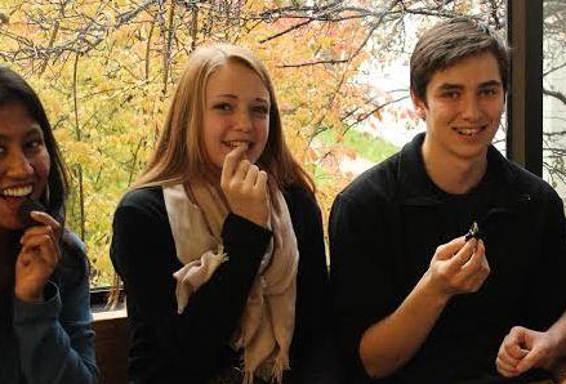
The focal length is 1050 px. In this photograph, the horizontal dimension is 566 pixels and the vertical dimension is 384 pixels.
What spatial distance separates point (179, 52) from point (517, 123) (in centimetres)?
84

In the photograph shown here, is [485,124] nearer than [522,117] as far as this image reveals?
Yes

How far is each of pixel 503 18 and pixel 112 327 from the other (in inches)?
49.2

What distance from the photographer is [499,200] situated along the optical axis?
2095mm

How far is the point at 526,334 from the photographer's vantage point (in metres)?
2.01

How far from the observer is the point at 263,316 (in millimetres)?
1970

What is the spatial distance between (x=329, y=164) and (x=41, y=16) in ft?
2.43

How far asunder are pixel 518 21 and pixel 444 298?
0.93m

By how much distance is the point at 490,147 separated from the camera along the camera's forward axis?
84.7 inches

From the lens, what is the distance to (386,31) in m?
2.60

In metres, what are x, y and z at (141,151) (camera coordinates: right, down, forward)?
(-0.32, -0.09, 2.43)

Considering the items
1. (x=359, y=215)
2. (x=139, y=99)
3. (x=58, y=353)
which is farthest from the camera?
(x=139, y=99)

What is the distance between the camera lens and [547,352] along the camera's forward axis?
199 centimetres

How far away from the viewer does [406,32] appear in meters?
2.62

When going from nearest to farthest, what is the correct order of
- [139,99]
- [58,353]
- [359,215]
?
[58,353]
[359,215]
[139,99]

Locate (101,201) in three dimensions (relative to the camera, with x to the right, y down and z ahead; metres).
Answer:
(-0.41, 0.02, 2.41)

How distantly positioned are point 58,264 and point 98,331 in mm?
402

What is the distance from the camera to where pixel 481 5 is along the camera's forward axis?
8.77 feet

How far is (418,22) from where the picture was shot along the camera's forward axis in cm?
264

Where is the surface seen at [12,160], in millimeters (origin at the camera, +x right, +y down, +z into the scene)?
(-444, -51, 1768)

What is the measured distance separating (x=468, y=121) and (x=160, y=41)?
0.79 metres

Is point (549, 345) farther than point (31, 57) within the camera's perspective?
No
